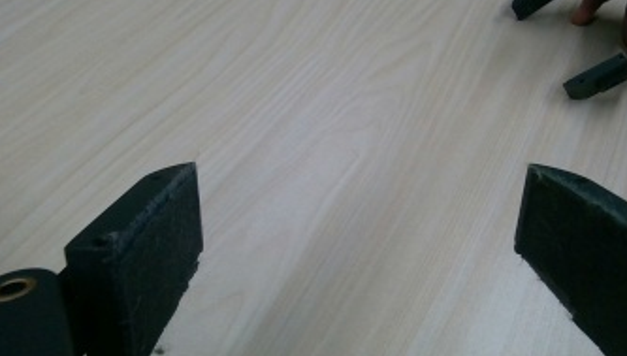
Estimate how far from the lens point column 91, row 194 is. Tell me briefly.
Roughly 9.8in from the viewpoint.
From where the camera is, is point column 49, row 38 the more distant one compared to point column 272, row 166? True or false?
true
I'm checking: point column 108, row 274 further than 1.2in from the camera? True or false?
true
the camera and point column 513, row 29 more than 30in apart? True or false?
false
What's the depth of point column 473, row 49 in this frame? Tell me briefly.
Its depth is about 12.7in.
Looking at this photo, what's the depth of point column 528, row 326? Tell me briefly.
Approximately 8.5in.
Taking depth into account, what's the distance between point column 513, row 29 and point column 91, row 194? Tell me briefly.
It's about 13.6in.
